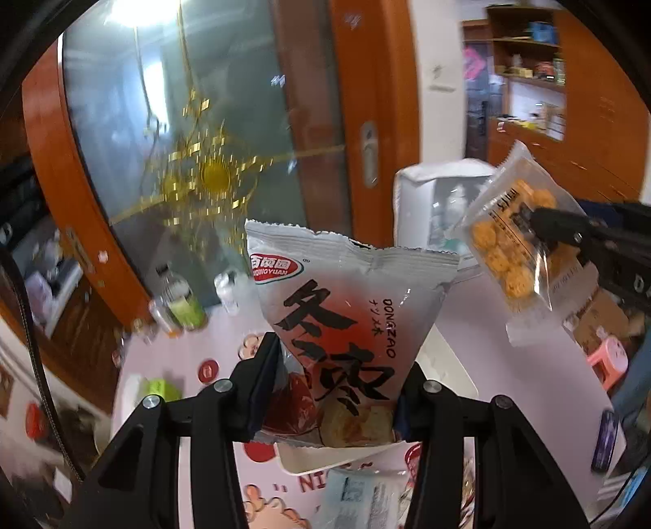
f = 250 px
The silver jujube packet located at x=346, y=318 appears at a camera distance of 3.3 inches.
Of the worktop located at x=163, y=358 and the surface at x=457, y=390, the one with the larger depth is the worktop located at x=163, y=358.
In this photo, of the surface at x=186, y=388 and the surface at x=328, y=185, the more distant one is the surface at x=328, y=185.
Of the surface at x=398, y=181 and the surface at x=383, y=336, the one nearer the lens is the surface at x=383, y=336.
The actual distance between the worktop located at x=163, y=358 and the silver jujube packet located at x=346, y=318 is close to 24.8 inches.
